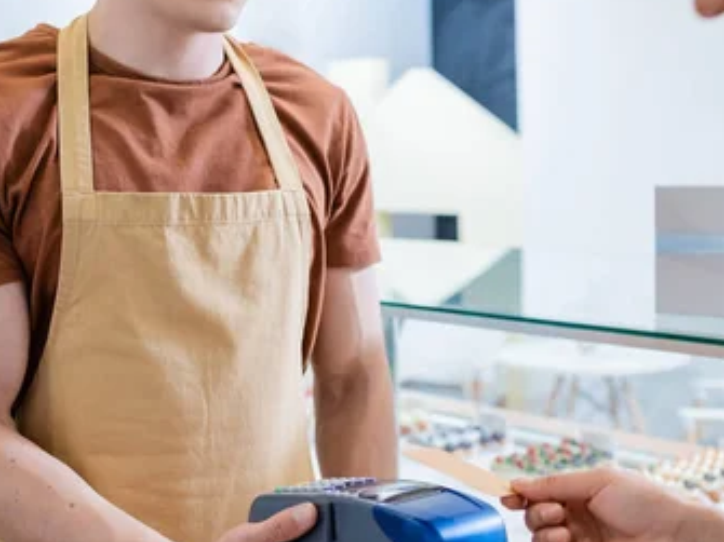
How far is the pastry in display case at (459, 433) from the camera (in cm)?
228.7
